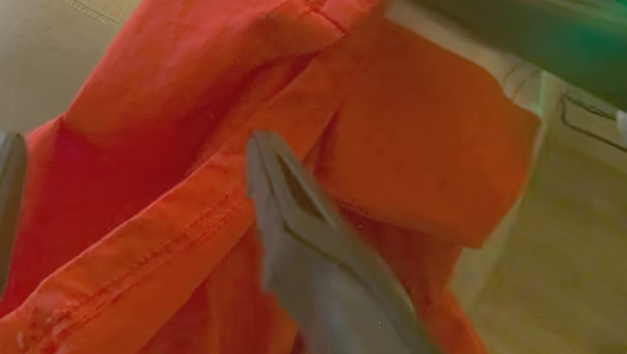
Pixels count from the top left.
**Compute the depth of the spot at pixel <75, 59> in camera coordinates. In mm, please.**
500

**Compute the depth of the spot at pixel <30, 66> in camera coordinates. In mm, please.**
529

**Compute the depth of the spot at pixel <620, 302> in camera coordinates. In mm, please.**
1002

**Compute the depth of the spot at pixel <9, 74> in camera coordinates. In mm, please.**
547

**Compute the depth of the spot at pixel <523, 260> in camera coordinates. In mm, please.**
998

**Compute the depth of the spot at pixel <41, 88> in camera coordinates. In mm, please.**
533

